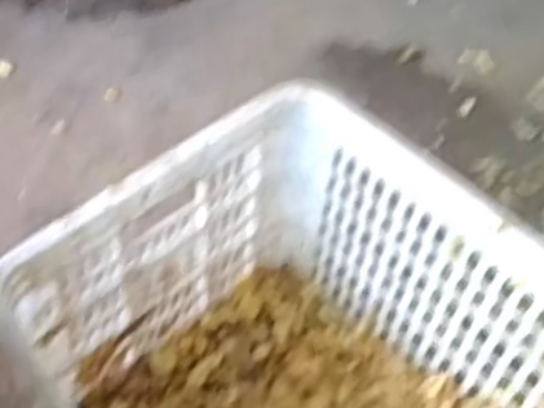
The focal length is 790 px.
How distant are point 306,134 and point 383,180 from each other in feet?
0.263

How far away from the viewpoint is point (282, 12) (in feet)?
4.125

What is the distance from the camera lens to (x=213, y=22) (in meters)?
1.251

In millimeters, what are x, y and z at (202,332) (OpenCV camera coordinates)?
(-75, 134, 855)

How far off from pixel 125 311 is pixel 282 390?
0.580 feet

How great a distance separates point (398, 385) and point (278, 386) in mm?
114

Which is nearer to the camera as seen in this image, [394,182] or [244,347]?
[394,182]

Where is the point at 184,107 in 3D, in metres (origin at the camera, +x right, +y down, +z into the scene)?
(-0.119, -0.131, 1.071)

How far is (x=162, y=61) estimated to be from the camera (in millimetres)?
1120

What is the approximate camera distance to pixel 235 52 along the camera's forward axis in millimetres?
1199

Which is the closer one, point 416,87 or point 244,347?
point 244,347

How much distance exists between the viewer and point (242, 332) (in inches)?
34.36

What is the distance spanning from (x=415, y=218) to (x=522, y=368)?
0.480ft

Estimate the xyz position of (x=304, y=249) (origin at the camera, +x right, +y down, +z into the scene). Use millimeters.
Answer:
(32, 47, 870)

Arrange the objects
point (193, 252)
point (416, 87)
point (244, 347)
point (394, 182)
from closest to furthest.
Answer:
point (394, 182), point (193, 252), point (244, 347), point (416, 87)

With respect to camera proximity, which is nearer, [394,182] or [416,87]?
[394,182]

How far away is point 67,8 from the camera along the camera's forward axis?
1.200 m

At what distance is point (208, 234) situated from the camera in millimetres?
774

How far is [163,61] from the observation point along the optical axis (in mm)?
1120

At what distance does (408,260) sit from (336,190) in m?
0.089

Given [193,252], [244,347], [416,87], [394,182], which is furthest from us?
[416,87]

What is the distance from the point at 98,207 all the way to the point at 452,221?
11.18 inches

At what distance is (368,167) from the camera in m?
0.715
